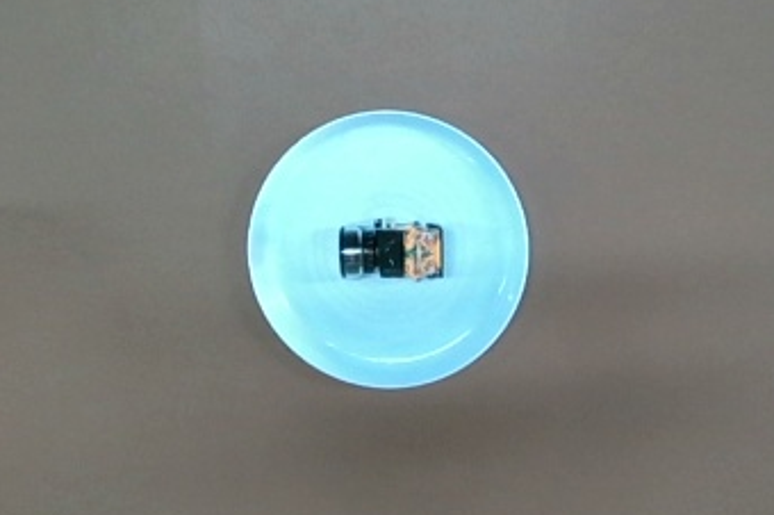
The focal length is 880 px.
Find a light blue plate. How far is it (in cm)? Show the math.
Pixel: (385, 165)
Edges: (249, 248), (527, 248)
Apparent size = 527 - 249 = 278 px
True size: about 18.4 cm
Distance = focal length * true size / apparent size = 880 * 18.4 / 278 = 58.2 cm
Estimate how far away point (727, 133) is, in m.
0.586
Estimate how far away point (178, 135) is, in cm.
58.3
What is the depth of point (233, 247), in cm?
59.8
